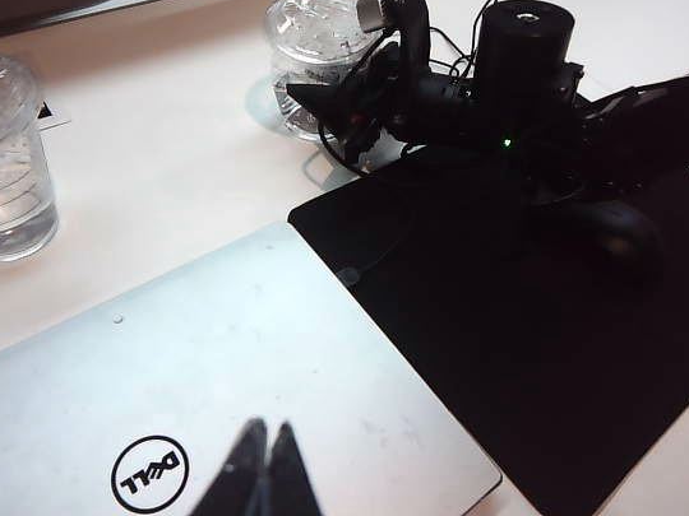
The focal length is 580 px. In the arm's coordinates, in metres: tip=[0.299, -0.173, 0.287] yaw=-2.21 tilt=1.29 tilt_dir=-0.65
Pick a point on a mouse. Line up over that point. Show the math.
Mouse: at (615, 236)
Spot straight below the gripper: below the picture
Gap right in the picture: about 0.241 m
Gap up in the picture: about 0.270 m
Picture right, in the arm's axes = (cos(yaw), sin(yaw)) = (cos(-2.21), sin(-2.21)) = (-0.597, -0.803)
Picture up, in the arm's axes = (-sin(yaw), cos(yaw)) = (0.803, -0.597)
Move = gap right * picture right + gap up * picture up = 0.241 * (-0.597, -0.803) + 0.270 * (0.803, -0.597) = (0.073, -0.355) m
Goal = tip + move = (0.299, -0.173) + (0.073, -0.355) = (0.372, -0.528) m
Length of the move = sqrt(0.073^2 + (-0.355)^2) = 0.362 m
Already lined up (within 0.02 m)? 0.362 >= 0.02, so no
